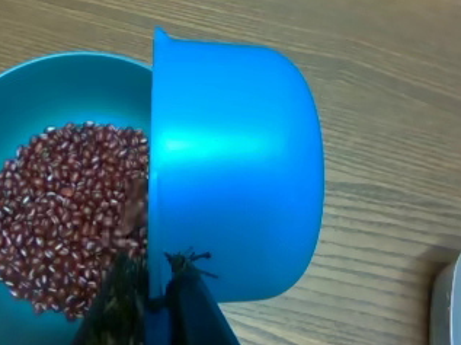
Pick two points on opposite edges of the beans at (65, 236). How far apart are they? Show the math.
Physical span ~ 11.8 cm
Edge pixels: (64, 313), (67, 124)
Span in the image = sqrt((67 - 64)**2 + (313 - 124)**2) = 189 px
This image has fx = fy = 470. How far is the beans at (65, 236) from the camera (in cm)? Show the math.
Depth = focal length * physical span / span in the image = 470 * 11.8 / 189 = 29.3 cm
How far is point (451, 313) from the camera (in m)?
0.27
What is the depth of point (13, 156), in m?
0.31
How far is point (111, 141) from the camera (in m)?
0.31
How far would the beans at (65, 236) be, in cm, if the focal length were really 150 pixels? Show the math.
Depth = focal length * physical span / span in the image = 150 * 11.8 / 189 = 9.4 cm
